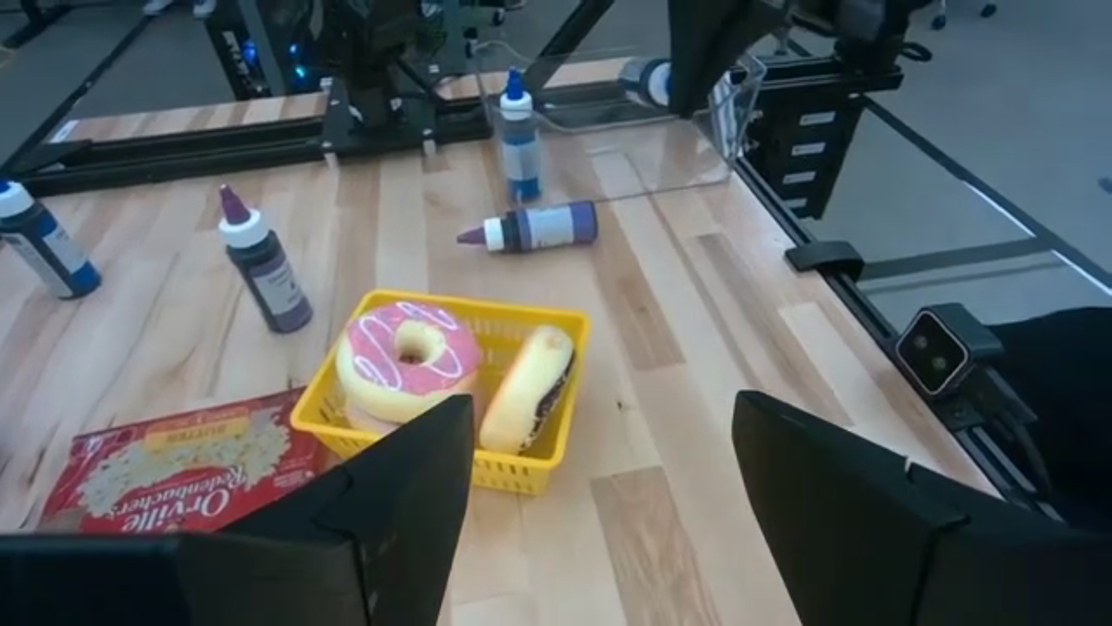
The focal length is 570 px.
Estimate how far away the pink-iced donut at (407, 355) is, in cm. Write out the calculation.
Physical span ≈ 7.9 cm
Opposite edges: (344, 387), (469, 329)
Apparent span = √((469 - 344)² + (387 - 329)²) = 138 px
Distance = focal length · physical span / apparent span = 570 · 7.9 / 138 = 32.6 cm
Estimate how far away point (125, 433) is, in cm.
35.9
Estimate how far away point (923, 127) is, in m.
2.435
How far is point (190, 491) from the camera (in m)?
0.329
